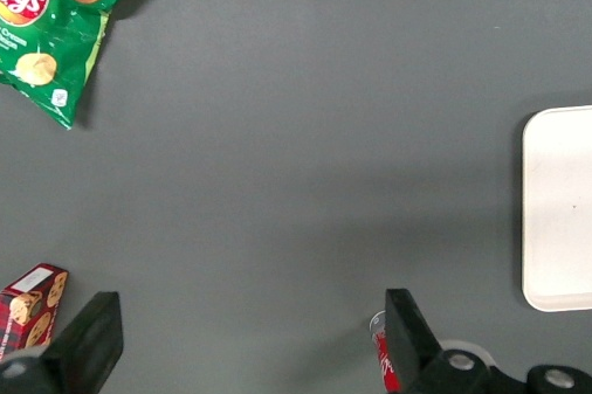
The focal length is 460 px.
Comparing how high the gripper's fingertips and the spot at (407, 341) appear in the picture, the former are higher.
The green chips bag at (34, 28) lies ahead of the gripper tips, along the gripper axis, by 35.0cm.
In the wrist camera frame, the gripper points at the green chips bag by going up.
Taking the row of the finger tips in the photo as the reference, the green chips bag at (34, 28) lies above it.
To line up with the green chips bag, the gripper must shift left.
